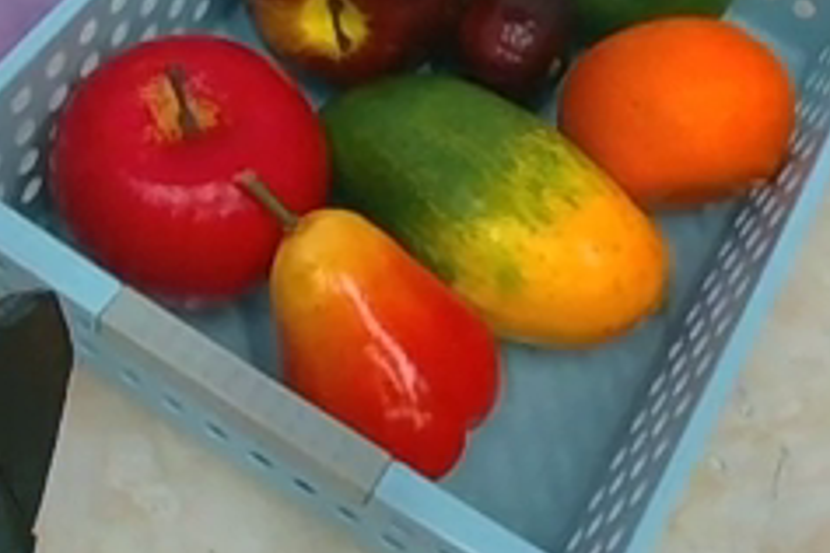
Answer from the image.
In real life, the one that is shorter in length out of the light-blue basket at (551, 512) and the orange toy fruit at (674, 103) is the orange toy fruit.
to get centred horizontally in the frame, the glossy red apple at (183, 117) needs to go right.
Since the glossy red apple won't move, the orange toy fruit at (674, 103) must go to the left in the image to meet it.
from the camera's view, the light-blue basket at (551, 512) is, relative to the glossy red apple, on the right.
